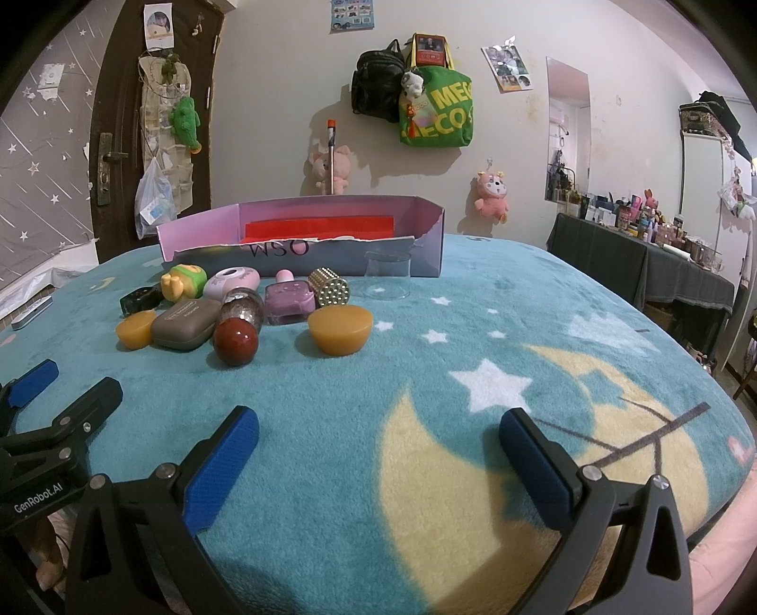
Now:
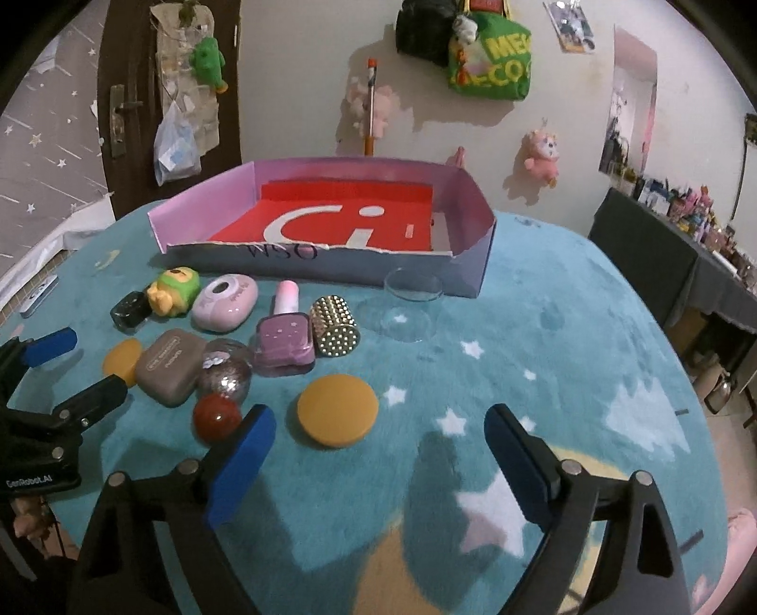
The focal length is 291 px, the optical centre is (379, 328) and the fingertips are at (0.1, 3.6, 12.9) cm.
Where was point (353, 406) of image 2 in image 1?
[353, 318]
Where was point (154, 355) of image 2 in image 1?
[171, 313]
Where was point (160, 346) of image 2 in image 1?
[176, 308]
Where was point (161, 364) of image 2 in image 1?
[179, 316]
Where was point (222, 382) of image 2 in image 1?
[241, 311]
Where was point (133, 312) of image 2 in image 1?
[144, 299]
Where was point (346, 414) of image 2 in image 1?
[350, 318]
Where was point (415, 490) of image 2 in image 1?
[415, 373]
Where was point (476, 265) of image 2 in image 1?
[434, 246]
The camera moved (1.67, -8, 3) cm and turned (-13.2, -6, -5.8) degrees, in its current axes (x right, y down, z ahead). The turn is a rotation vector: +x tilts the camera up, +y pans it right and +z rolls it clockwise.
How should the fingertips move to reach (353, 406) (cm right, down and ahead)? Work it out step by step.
Match in image 1: (353, 318)
Lens distortion: small
Corrected for the turn = (353, 318) rotated by (13.2, 6, 5.8) degrees = (388, 248)
Shift in y = 248 - 406 = -158 px
Pixels from centre = 248 - 328 = -80 px
Depth = (focal length * move down - pixels from centre * move ahead) / shift = (291 * (-8) - (-80) * 3) / (-158) = (-2328 - (-240)) / (-158) = -2088 / (-158) = 13.2 cm
Right of the camera: about -1.2 cm
Down from the camera: about 3.7 cm
Offset = (right, down, depth) - fingertips = (-1.2, 3.7, 13.2) - (0.1, 3.6, 12.9) = (-1.3, 0.1, 0.3) cm
Is that point where the fingertips would close? yes
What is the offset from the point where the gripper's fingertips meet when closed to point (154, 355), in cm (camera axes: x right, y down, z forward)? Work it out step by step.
Match in image 1: (171, 313)
Lens distortion: too large to triangulate
Depth: about 14.1 cm
Right of the camera: about -14.1 cm
Down from the camera: about 1.7 cm
Offset = (right, down, depth) - fingertips = (-14.1, 1.7, 14.1) - (0.1, 3.6, 12.9) = (-14.2, -1.9, 1.2) cm
Is that point where the fingertips would close? no
